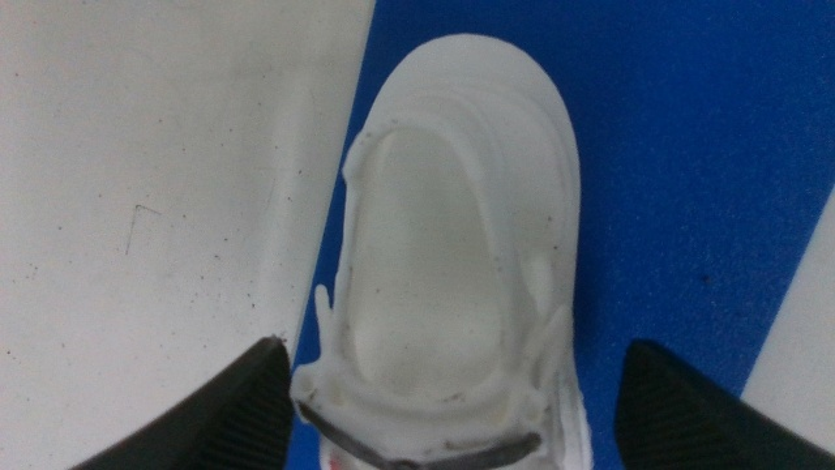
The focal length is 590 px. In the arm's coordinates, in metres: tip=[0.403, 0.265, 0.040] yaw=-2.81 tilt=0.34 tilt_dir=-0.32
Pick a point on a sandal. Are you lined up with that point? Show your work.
Sandal: at (450, 261)
Spot straight below the gripper: (463, 368)
Error right in the picture ~ -0.005 m
Error up in the picture ~ 0.023 m
Picture right, in the arm's axes = (cos(yaw), sin(yaw)) = (cos(-2.81), sin(-2.81)) = (-0.946, -0.326)
Picture up, in the arm's axes = (-sin(yaw), cos(yaw)) = (0.326, -0.946)
Move = error right * picture right + error up * picture up = -0.005 * (-0.946, -0.326) + 0.023 * (0.326, -0.946) = (0.012, -0.020) m
Target = tip + move = (0.403, 0.265) + (0.012, -0.020) = (0.415, 0.245) m
Length of the move = sqrt(0.012**2 + (-0.020)**2) = 0.023 m
Lined up (within 0.02 m)? 0.023 >= 0.02, so no
